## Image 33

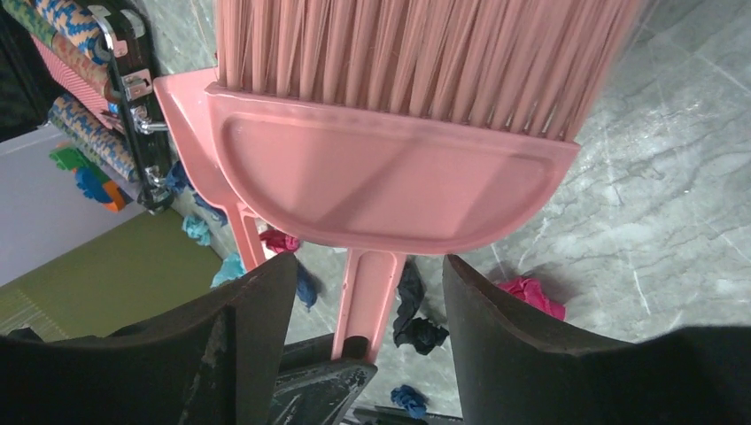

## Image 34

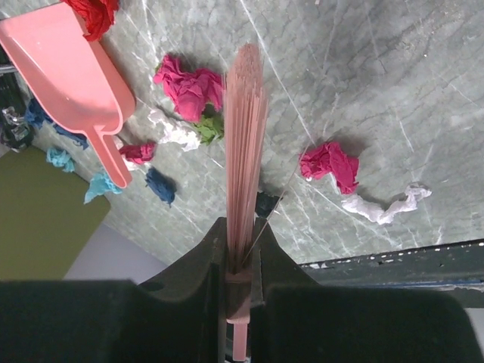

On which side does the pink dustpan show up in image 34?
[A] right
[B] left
[B] left
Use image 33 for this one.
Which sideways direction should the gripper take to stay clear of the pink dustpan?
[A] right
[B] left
[A] right
